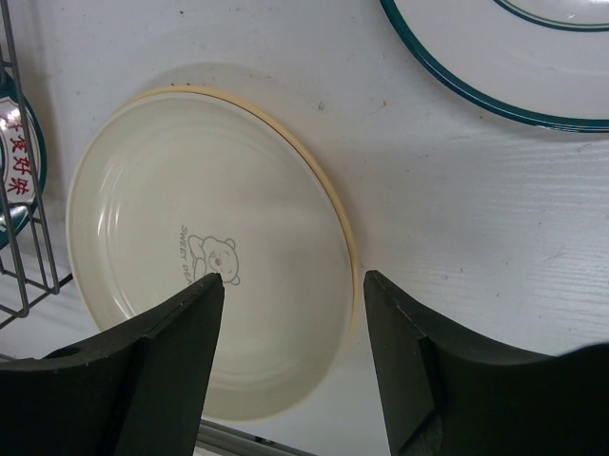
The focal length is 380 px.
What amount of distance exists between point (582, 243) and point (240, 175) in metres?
0.18

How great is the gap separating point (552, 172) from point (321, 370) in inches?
6.08

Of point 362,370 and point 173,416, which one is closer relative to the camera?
point 173,416

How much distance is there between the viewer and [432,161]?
0.18 meters

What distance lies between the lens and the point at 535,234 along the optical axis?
172mm

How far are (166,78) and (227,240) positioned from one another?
105 mm

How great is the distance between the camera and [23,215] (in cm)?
28.1

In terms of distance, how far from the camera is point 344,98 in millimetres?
187

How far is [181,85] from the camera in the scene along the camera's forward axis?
0.22 metres

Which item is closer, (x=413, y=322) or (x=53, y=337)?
(x=413, y=322)

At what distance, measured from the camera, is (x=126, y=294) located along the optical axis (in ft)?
0.91

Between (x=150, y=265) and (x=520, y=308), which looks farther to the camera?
(x=150, y=265)

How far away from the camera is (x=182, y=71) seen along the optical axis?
21.9 cm

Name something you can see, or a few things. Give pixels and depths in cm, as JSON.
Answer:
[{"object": "cream plate", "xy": [205, 248], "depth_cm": 25.2}]

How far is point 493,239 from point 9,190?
0.32 meters

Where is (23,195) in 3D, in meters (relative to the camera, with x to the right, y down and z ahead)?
(-0.211, -0.026, 0.277)

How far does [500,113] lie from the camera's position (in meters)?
0.15

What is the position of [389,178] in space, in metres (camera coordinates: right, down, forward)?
(0.042, -0.027, 0.190)
